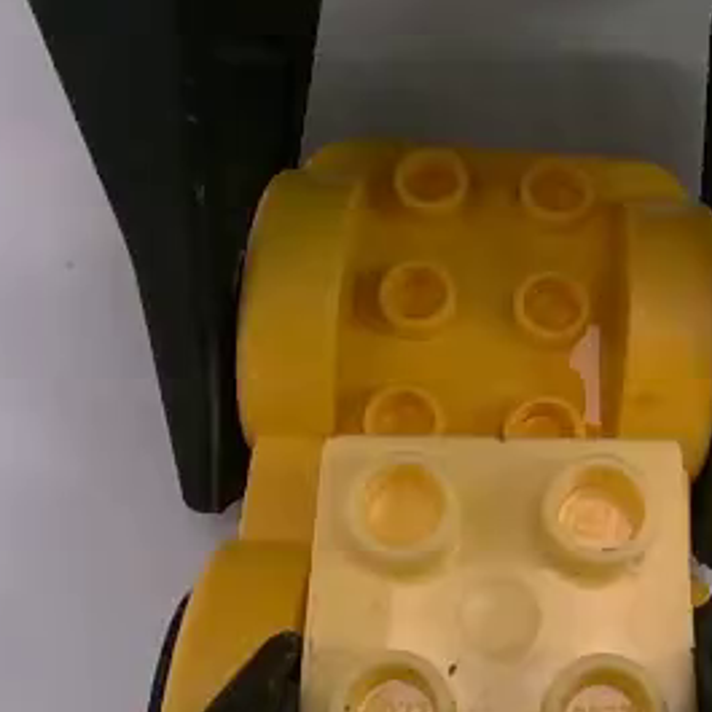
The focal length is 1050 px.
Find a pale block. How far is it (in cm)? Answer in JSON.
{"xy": [501, 552], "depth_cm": 8.8}
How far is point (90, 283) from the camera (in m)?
0.15
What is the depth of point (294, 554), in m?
0.11
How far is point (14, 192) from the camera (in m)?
0.16
